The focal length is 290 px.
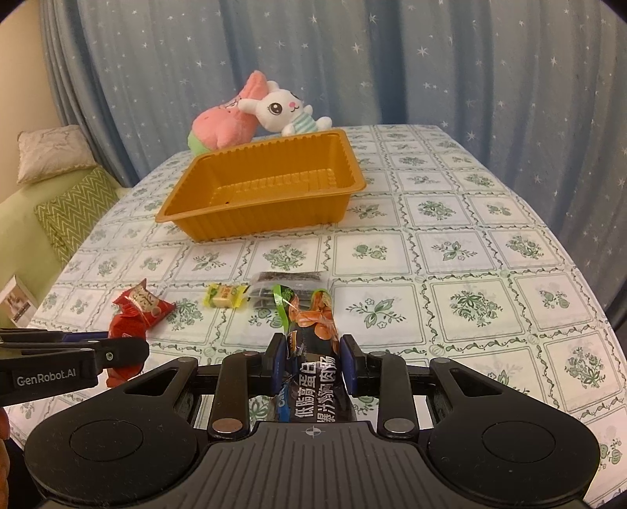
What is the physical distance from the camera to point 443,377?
75 millimetres

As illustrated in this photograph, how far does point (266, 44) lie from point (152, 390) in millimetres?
947

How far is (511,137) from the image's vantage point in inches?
25.66

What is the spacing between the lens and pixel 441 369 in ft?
0.265

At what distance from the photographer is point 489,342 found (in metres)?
0.220

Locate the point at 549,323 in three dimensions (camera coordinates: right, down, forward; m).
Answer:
(0.233, 0.052, 0.216)

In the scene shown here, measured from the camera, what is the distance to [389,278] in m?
0.297

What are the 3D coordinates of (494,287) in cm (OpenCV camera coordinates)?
(19.0, 1.7, 26.4)

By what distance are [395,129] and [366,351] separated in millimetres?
645

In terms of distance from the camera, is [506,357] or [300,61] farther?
[300,61]

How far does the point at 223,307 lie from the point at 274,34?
82.5 centimetres

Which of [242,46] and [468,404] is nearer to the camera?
[468,404]

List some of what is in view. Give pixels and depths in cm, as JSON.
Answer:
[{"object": "dark sausage stick", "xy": [312, 345], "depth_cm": 13.1}, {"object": "worktop", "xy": [451, 243], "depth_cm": 32.4}, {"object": "green zigzag cushion", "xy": [75, 212], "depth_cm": 94.5}]

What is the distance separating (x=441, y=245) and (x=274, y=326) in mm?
213

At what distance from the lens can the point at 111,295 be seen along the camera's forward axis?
1.115 feet

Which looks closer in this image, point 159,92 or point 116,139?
point 159,92

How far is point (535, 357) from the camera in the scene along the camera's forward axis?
19.6 cm

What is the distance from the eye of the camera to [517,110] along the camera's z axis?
1.926ft
